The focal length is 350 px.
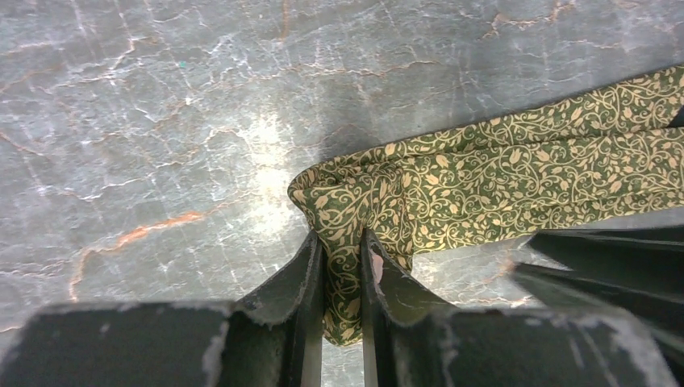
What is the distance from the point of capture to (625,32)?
0.18 meters

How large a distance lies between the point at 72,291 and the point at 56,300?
0.040ft

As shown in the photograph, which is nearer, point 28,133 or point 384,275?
point 384,275

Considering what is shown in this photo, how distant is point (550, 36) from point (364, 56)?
9.7 centimetres

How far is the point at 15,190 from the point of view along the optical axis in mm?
195

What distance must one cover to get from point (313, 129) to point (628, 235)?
14.6 centimetres

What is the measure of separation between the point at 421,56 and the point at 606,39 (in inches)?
3.85

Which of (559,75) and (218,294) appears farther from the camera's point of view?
(218,294)

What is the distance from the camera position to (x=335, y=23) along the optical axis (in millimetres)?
177

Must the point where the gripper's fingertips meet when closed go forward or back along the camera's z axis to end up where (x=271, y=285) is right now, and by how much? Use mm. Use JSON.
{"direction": "back", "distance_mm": 61}

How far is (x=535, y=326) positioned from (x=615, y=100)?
20.7 cm

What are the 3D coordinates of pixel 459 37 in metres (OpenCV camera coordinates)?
(0.058, -0.081, 0.179)

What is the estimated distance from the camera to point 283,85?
0.603 feet

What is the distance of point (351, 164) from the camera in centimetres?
18.1

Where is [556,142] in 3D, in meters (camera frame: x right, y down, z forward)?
(0.112, -0.028, 0.186)

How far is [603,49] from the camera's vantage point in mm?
182

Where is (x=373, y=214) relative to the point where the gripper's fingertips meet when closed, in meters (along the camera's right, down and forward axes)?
(0.012, -0.011, -0.013)

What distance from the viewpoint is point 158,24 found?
175 mm

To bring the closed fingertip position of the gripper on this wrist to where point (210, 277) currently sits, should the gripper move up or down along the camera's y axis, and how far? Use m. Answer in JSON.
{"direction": "down", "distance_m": 0.032}

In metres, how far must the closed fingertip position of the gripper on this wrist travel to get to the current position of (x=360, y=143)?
0.06

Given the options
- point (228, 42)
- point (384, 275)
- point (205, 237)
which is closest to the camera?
point (384, 275)

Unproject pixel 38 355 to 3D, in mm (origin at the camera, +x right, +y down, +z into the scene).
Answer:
(-28, 14, 31)

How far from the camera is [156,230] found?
0.20 m

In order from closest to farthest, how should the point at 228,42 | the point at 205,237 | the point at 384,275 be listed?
the point at 384,275 → the point at 228,42 → the point at 205,237

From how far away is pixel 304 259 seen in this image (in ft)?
0.36

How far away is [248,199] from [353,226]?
3.73 inches

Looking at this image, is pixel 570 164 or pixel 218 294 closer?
pixel 570 164
